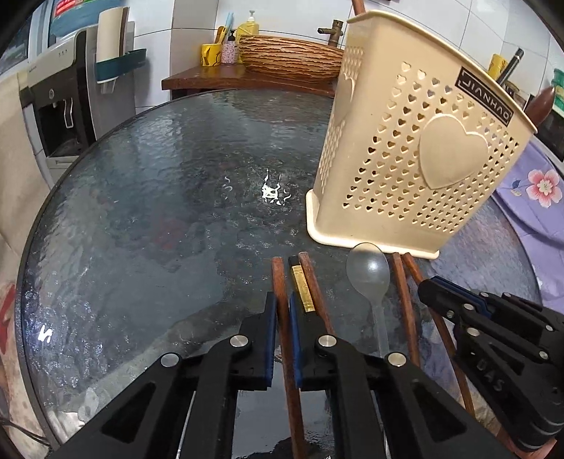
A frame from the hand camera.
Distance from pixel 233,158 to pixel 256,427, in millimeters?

237 millimeters or so.

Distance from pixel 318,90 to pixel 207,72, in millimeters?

398 millimeters or so.

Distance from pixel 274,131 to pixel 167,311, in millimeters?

266 millimeters or so.

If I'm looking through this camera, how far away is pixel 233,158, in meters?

Looks like 0.234 meters.

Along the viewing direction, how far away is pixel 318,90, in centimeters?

Estimated at 56.4 centimeters.

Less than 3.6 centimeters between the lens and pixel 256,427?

No.

